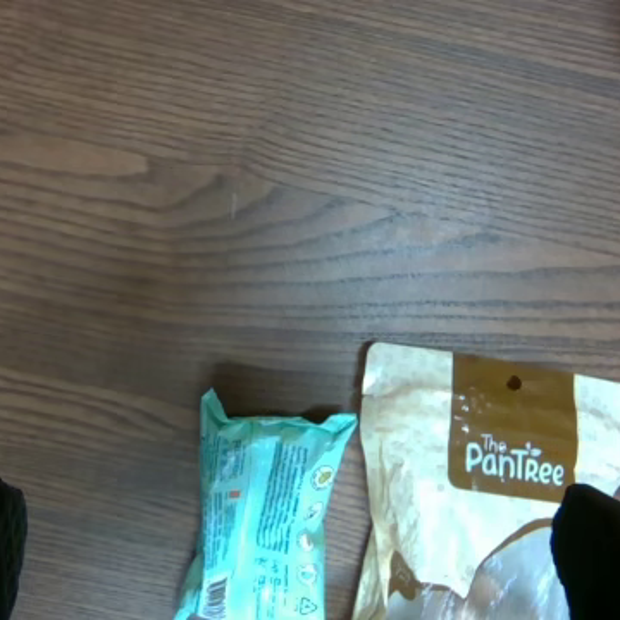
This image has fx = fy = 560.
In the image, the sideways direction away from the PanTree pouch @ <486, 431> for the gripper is left.
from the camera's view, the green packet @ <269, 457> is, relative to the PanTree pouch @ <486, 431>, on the left.
